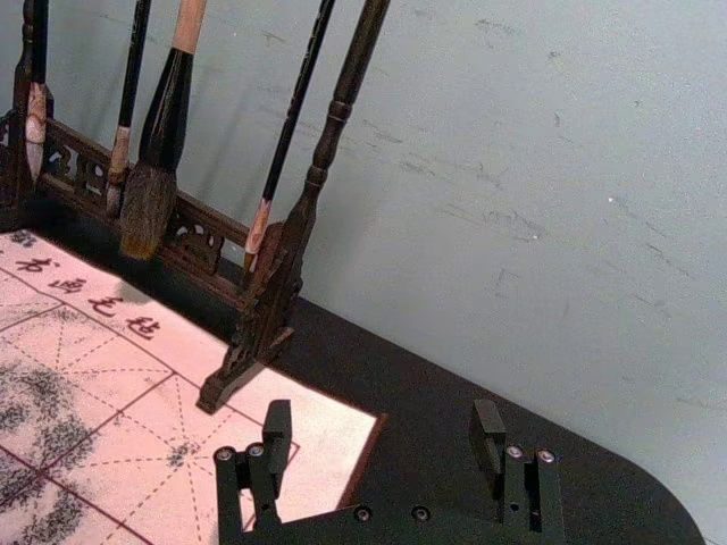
Question: Depth of point [596, 427] from the viewer in centimetres? Leave out the unit.
Answer: 41.3

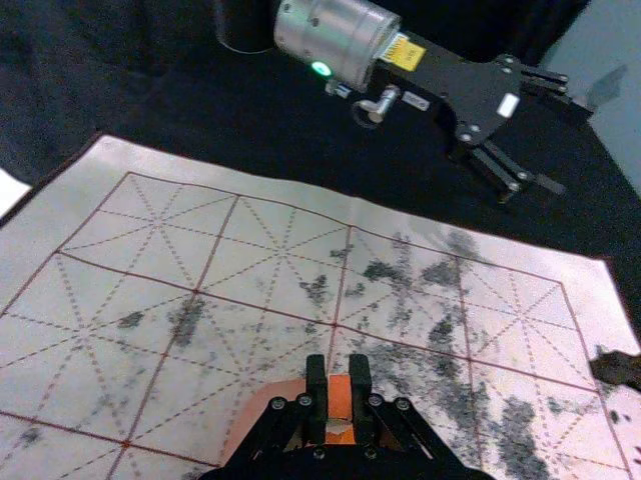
Question: Depth of point [630, 216] from the viewer in centimetres? Leave out the unit.
Answer: 44.3

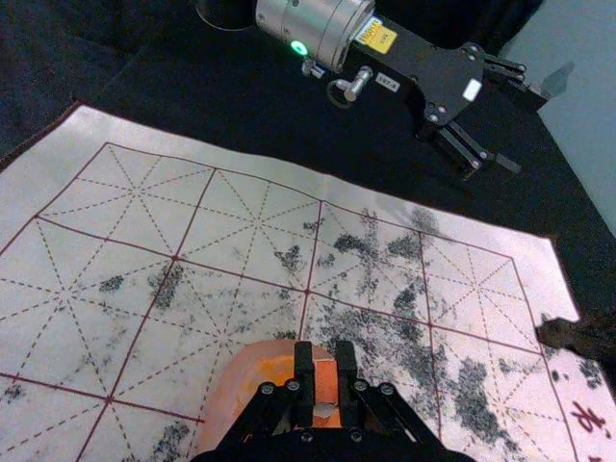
Question: Depth of point [104, 37] from the viewer in centimetres? Leave out the unit.
Answer: 68.4

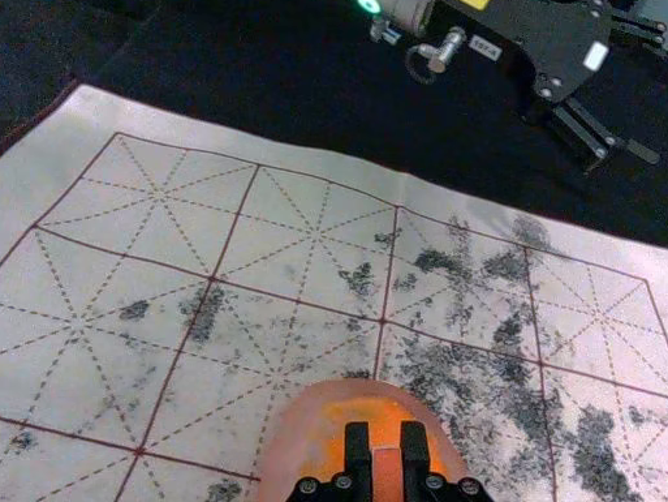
Question: Depth of point [106, 430] from the viewer in centimetres? Leave out the unit.
Answer: 22.4

